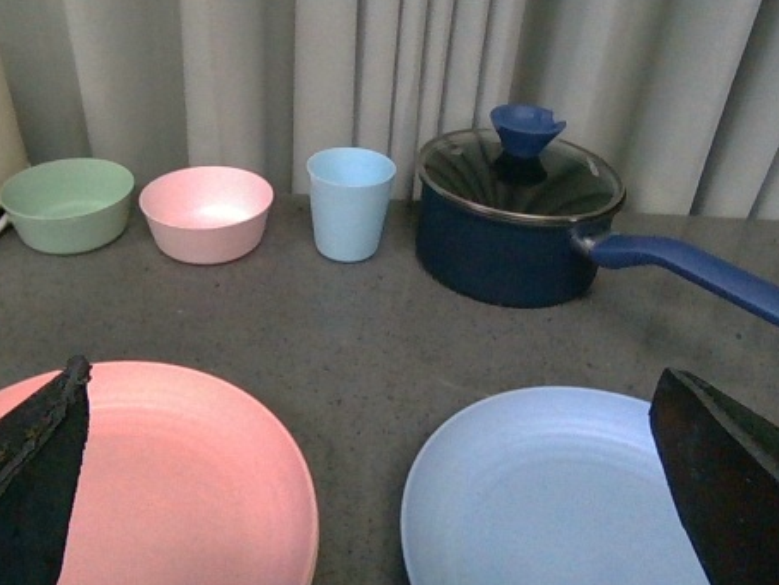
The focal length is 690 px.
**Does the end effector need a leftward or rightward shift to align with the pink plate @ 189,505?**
Easy: left.

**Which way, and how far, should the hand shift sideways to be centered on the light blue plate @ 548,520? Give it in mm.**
Roughly 123 millimeters to the right.

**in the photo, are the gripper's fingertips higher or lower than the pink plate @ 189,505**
In the photo, the gripper's fingertips appear higher than the pink plate @ 189,505.

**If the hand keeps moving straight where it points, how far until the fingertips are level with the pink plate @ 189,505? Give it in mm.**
The pink plate @ 189,505 is 171 millimeters ahead.

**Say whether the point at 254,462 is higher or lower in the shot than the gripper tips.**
In the shot, the point at 254,462 appears lower than the gripper tips.

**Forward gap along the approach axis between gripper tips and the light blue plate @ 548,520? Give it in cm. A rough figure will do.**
I'd say 17 centimeters.

